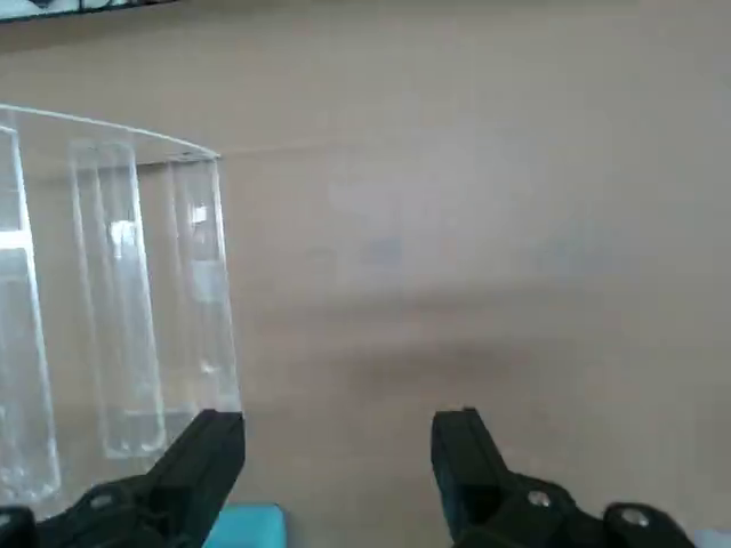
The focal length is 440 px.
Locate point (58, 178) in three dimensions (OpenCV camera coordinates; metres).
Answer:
(-0.380, -0.123, 0.536)

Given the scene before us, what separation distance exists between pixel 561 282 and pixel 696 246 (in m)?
0.151

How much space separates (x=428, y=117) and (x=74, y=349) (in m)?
0.519

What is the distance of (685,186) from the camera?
481mm

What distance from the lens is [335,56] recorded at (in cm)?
49.9

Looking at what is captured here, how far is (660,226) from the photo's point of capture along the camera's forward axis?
0.487 meters

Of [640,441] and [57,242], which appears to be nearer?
[640,441]

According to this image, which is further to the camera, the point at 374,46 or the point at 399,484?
the point at 399,484

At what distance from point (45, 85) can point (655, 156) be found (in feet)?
2.340

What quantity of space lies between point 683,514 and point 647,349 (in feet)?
0.654

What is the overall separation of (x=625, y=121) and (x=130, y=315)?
618 millimetres

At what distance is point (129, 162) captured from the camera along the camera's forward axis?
526mm

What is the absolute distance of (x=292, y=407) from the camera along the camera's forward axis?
0.536 meters

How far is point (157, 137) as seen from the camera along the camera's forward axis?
51.1 centimetres

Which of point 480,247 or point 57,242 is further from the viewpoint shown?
point 57,242

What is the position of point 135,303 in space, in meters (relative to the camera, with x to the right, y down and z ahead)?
(-0.287, 0.030, 0.540)

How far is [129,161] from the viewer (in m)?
0.525

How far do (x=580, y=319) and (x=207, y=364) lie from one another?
0.445m

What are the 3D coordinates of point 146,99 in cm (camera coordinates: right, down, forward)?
(-26.4, -21.3, 52.0)

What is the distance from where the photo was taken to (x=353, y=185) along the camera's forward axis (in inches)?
20.06

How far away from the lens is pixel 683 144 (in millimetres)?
478
